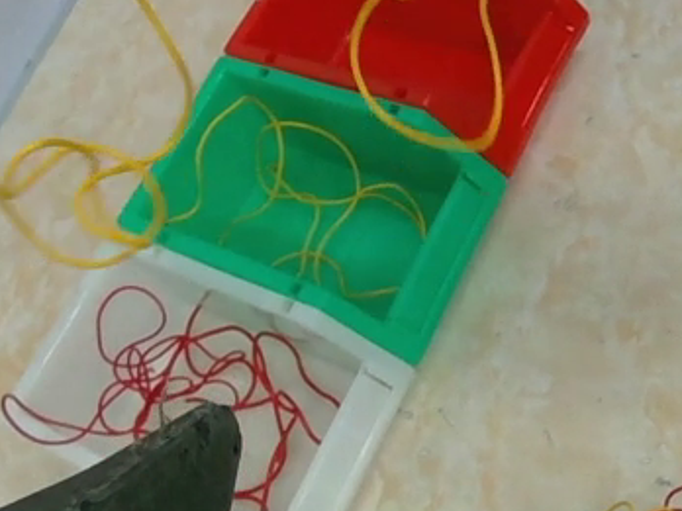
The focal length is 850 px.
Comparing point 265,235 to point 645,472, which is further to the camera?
point 265,235

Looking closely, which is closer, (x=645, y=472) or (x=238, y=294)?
(x=645, y=472)

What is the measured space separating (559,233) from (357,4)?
0.726 feet

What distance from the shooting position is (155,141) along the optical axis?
627 mm

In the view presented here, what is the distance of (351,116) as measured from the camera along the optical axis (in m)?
0.485

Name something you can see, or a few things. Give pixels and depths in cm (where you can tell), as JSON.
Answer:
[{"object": "red cable", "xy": [185, 372]}, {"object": "white bin", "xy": [326, 478], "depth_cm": 43.1}, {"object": "green bin", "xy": [436, 269], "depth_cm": 45.9}, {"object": "red bin", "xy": [541, 34], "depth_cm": 49.5}]

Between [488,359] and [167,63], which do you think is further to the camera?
[167,63]

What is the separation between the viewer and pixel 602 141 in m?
0.499

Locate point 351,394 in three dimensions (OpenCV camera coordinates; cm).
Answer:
(0.7, 7.2, 43.9)

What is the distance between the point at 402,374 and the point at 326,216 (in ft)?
0.448

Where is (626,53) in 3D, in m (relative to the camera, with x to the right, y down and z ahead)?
(0.179, -0.127, 0.520)

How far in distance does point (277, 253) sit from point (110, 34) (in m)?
0.262

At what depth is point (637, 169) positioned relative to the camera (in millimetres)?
483

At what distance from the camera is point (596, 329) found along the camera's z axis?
1.477ft

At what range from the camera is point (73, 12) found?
28.34 inches

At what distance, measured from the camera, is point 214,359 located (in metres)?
0.519

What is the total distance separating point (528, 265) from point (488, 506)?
0.458 ft

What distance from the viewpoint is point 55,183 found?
0.645 meters
